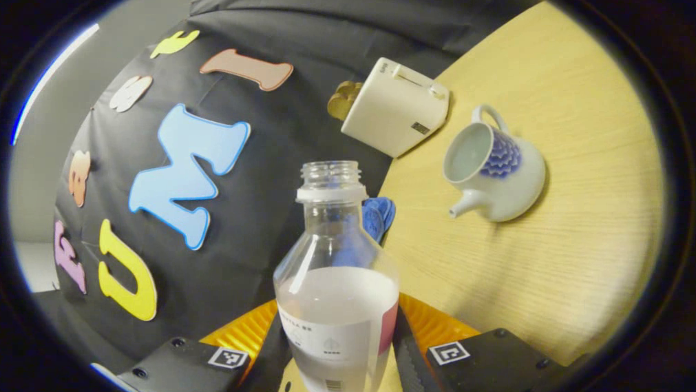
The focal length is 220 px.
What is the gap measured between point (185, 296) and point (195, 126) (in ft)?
1.703

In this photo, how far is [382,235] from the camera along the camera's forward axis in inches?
16.78

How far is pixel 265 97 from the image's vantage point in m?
0.511

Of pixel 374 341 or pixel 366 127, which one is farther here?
pixel 366 127

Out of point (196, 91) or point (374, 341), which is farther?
point (196, 91)

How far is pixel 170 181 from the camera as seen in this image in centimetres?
42.6

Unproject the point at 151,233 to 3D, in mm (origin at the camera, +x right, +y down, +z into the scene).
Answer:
(-514, 110, 397)

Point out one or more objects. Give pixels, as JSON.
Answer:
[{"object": "white-and-blue teapot", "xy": [498, 171]}, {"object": "blue cloth", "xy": [376, 213]}]

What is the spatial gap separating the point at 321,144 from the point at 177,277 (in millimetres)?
552

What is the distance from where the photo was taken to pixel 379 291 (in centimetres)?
8.8

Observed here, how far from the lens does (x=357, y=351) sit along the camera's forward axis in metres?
0.079

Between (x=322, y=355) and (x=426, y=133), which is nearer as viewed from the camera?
(x=322, y=355)

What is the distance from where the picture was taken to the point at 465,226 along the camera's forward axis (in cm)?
23.2

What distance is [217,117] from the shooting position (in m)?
0.473

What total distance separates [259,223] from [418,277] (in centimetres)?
37.2

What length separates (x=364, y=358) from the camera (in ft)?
0.265

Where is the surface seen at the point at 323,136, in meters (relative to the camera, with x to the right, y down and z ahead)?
(-0.059, -0.170, 0.534)

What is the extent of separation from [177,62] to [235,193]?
617 mm
